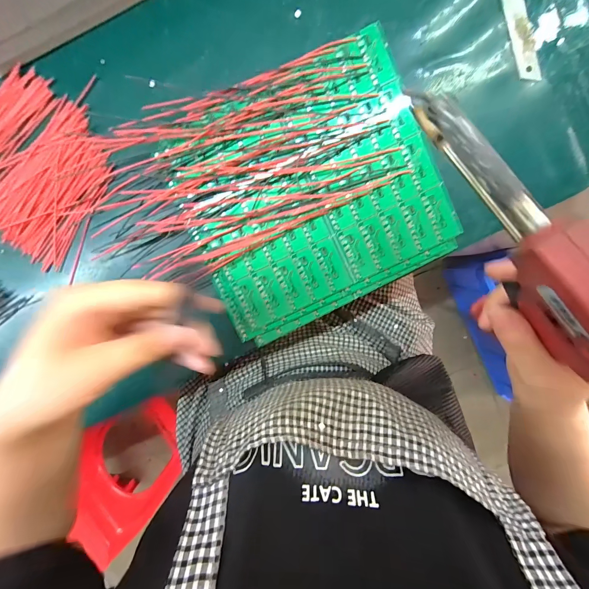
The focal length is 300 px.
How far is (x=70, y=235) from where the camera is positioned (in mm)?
288

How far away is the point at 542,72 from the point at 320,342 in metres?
0.347

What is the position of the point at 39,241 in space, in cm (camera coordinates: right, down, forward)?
(-24.6, -5.1, 28.5)

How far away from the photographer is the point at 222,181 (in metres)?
0.262

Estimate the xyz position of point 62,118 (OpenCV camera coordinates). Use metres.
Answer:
(-0.212, -0.161, 0.271)

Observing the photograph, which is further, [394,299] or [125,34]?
[394,299]

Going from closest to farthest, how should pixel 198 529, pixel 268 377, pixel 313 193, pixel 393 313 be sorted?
pixel 198 529 → pixel 313 193 → pixel 268 377 → pixel 393 313

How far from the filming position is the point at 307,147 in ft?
0.852

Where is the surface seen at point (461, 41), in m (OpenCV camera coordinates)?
(0.150, -0.227, 0.266)

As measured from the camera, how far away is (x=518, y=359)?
0.182 meters

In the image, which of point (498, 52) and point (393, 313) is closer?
point (498, 52)

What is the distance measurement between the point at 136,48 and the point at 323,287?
27.8 cm

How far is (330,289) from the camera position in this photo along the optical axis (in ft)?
0.893

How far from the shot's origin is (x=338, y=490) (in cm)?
20.2

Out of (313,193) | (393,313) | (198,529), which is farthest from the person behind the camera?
(393,313)

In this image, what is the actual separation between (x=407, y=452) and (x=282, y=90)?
30.1cm

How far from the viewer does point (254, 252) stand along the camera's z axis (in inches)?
10.60

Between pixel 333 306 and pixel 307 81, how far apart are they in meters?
0.197

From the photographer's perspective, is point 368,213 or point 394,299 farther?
point 394,299

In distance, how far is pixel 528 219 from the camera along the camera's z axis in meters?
0.139

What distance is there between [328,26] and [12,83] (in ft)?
0.960

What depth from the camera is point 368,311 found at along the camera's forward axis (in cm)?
40.6

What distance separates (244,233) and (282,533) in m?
0.222
